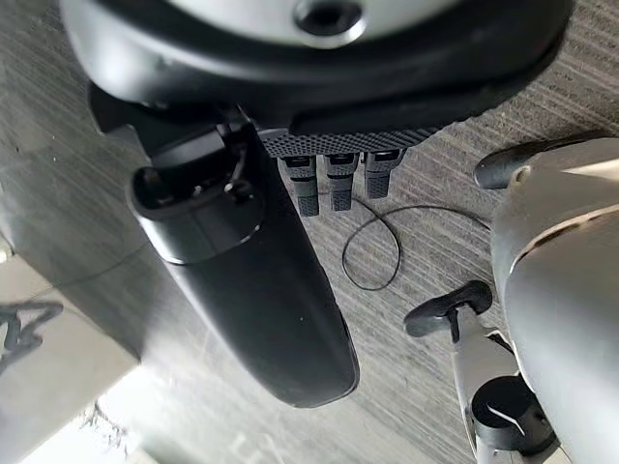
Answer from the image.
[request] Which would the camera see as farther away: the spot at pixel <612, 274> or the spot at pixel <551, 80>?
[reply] spot at pixel <551, 80>
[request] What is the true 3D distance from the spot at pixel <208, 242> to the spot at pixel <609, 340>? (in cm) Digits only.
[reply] 18.9
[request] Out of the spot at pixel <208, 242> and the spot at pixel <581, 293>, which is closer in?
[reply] spot at pixel <208, 242>
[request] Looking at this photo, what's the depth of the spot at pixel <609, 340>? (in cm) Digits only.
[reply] 13.9
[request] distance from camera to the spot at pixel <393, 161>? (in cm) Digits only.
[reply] 17.8
